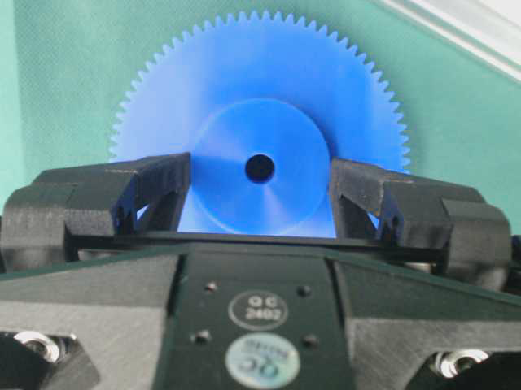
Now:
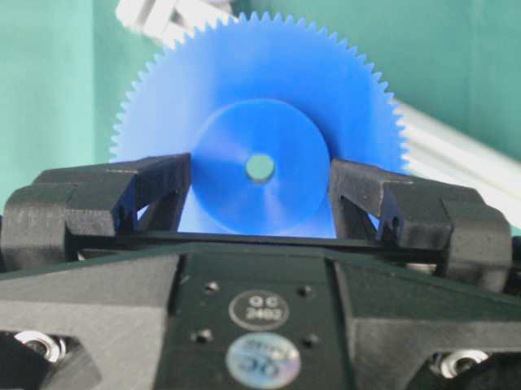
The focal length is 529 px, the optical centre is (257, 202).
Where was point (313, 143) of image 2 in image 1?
moved
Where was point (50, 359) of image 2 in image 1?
moved
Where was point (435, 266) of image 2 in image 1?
moved
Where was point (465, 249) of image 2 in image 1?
moved
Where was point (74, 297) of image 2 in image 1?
moved
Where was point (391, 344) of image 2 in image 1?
moved
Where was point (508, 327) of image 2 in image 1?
moved
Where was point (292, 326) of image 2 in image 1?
on the gripper
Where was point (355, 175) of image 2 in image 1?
moved
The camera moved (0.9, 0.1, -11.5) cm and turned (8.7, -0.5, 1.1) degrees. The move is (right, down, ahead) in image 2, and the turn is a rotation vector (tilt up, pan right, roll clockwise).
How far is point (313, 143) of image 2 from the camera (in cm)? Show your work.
In image 1: it moved, so can't triangulate
Depth by eye ≈ 17.7 cm
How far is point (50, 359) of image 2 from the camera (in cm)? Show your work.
In image 1: it moved, so can't triangulate
Depth by eye ≈ 10.0 cm
